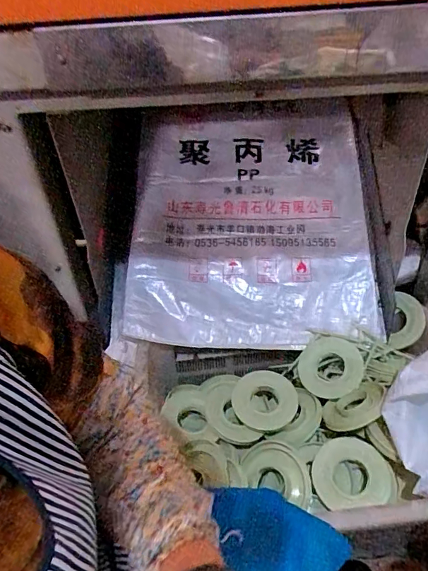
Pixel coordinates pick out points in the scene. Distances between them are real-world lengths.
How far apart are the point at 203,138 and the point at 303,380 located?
0.638m

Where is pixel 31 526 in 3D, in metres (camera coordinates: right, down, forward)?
(-0.107, 0.141, 0.243)

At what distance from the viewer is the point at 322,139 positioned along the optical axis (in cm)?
102.4

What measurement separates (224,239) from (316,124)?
14.58 inches

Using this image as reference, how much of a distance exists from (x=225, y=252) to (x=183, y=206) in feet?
0.503

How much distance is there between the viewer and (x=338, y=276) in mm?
949

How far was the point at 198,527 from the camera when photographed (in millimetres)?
307

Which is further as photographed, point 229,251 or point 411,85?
point 229,251

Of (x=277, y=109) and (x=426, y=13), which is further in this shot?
(x=277, y=109)

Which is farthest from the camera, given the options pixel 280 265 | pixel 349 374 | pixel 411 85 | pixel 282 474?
pixel 280 265

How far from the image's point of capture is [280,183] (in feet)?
3.365

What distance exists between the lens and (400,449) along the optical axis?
0.685 m

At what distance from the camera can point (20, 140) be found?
0.699 metres

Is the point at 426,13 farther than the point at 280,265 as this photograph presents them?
No

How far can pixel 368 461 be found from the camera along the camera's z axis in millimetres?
755

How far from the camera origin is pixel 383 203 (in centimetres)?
97.8

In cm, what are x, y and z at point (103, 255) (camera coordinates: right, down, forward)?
(-26.3, -7.1, 98.6)

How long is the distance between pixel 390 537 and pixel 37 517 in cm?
73.7

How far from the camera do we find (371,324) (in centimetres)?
91.0

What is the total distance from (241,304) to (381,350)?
1.017ft

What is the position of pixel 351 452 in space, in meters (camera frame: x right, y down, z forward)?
(0.255, 0.310, 0.771)

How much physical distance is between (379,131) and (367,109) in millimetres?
58

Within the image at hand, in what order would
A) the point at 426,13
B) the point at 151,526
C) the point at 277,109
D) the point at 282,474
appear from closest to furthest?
the point at 151,526 < the point at 426,13 < the point at 282,474 < the point at 277,109
